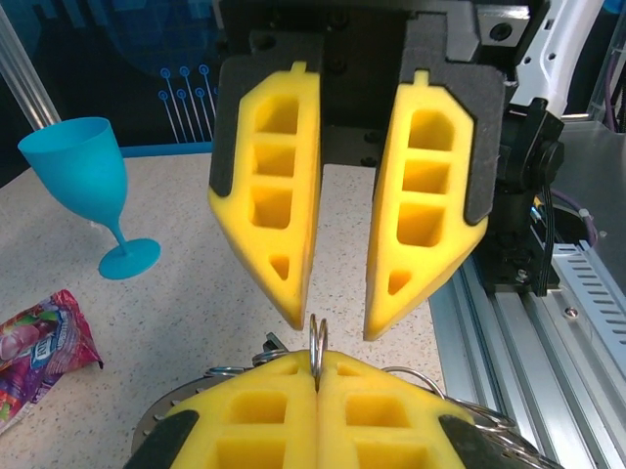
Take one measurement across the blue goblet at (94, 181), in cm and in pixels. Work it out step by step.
Real span ≈ 18.3 cm
Edges: (57, 124), (150, 267)
Apparent span = √((150 − 57)² + (267 − 124)²) = 171 px
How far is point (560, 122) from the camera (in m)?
0.34
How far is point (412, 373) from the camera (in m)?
0.31
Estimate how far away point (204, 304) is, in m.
0.40
